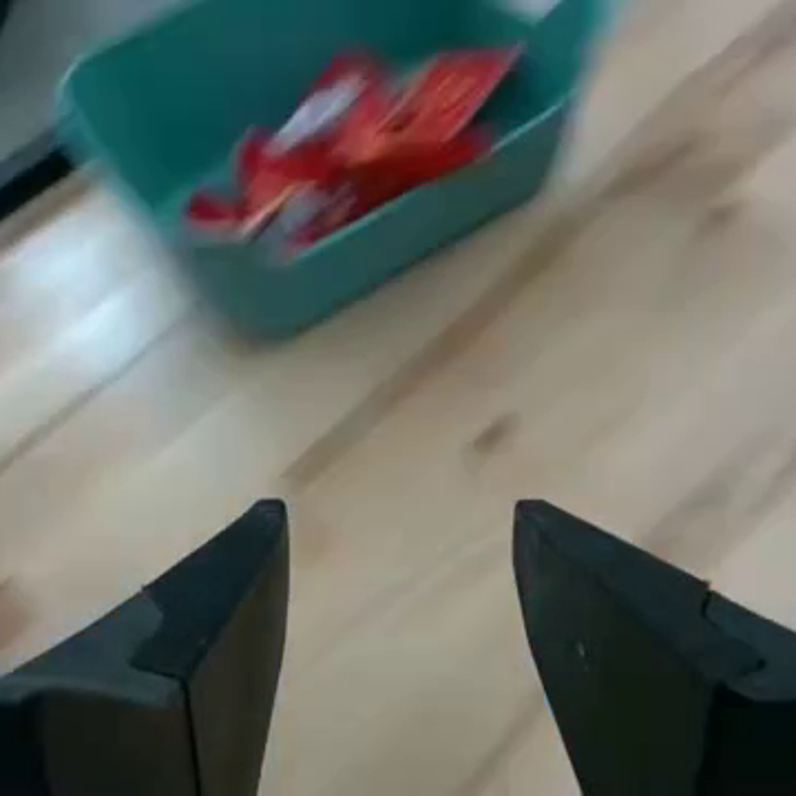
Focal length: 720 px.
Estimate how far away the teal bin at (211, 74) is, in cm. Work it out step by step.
Actual size ≈ 19.2 cm
Edges: (105, 168), (549, 168)
Size in pixels = 549 − 105 = 444 px
Depth = focal length × actual size / size in pixels = 720 × 19.2 / 444 = 31.1 cm
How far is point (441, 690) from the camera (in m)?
0.221
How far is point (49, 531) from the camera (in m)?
0.276
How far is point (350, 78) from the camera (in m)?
0.343
